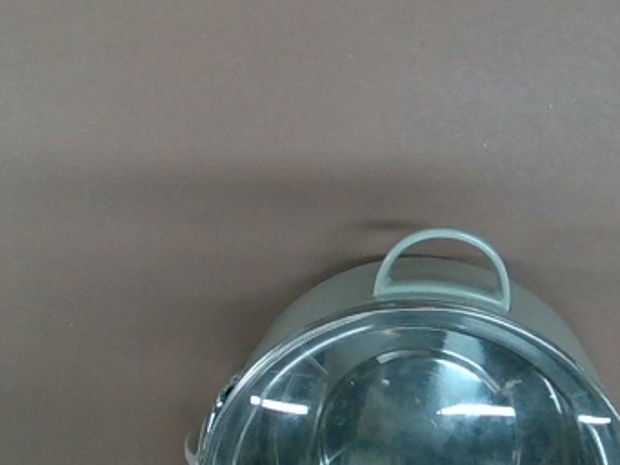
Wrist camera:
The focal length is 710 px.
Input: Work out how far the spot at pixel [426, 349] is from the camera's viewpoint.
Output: About 0.450 metres.
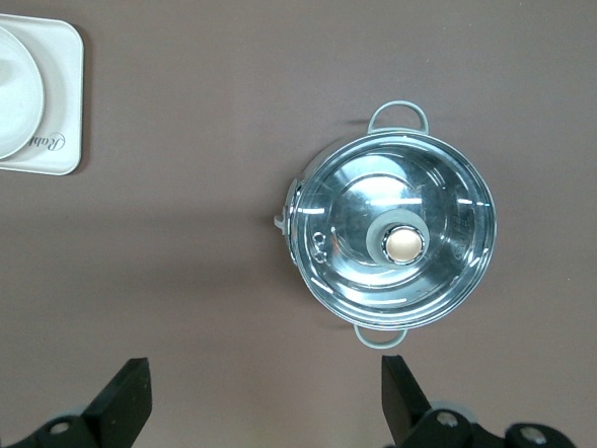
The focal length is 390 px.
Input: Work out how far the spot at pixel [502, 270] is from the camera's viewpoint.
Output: About 0.607 metres.
